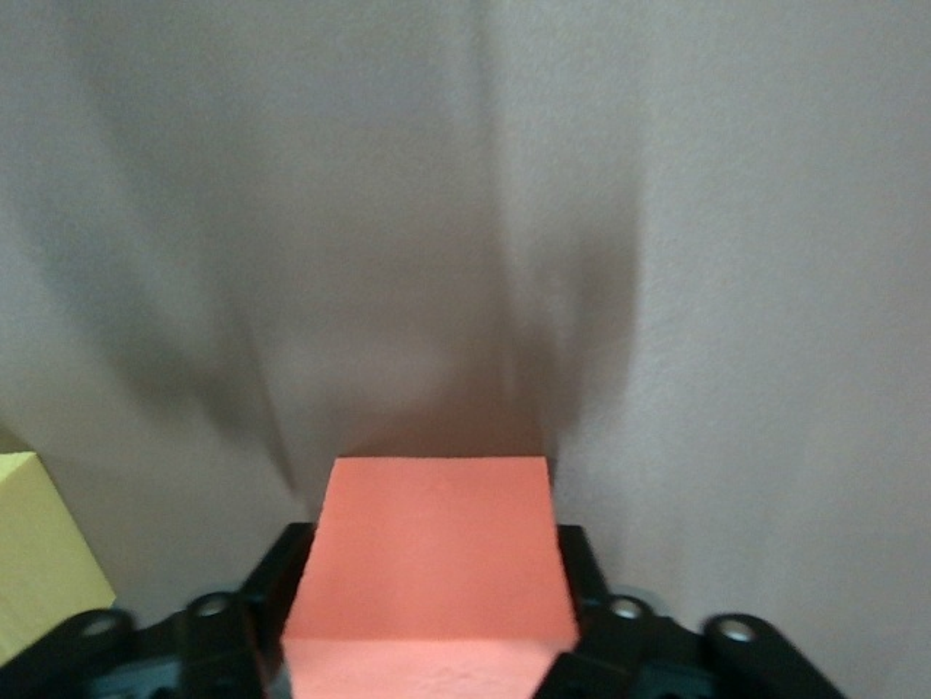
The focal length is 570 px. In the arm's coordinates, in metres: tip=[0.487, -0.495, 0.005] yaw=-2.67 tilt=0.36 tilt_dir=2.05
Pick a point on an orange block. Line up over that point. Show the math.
Orange block: at (431, 568)
Spot straight below the gripper: (437, 531)
Error right in the image ≈ 0.002 m
Error up in the image ≈ 0.028 m (measured parallel to the ground, though from here the point appears below the landing spot)
Image right, in the arm's axes = (cos(yaw), sin(yaw)) = (cos(-2.67), sin(-2.67)) = (-0.891, -0.454)
Image up, in the arm's axes = (-sin(yaw), cos(yaw)) = (0.454, -0.891)
Move = error right · image right + error up · image up = 0.002 · (-0.891, -0.454) + 0.028 · (0.454, -0.891) = (0.011, -0.026) m
Goal = tip + move = (0.487, -0.495) + (0.011, -0.026) = (0.498, -0.521) m
Length of the move = √(0.011² + (-0.026)²) = 0.028 m
Already lined up (within 0.02 m)? 0.028 ≥ 0.02, so no
